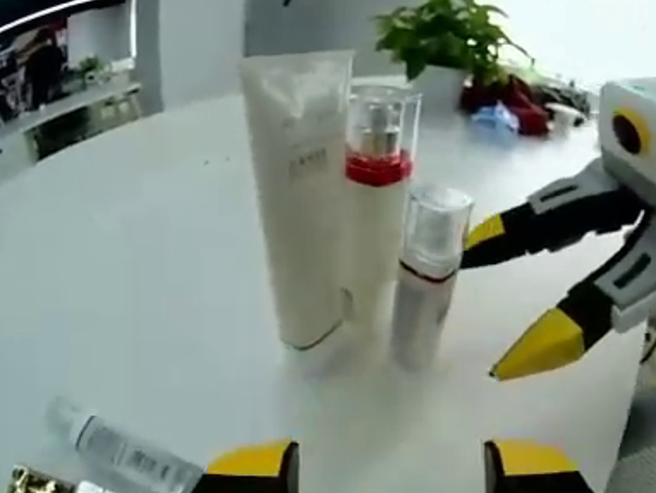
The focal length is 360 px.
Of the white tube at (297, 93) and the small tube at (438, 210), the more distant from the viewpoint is the small tube.
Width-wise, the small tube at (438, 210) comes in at 3.0 centimeters.
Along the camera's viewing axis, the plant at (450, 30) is 73.2 centimeters out.
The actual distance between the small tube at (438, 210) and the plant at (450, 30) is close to 84.2 centimeters.
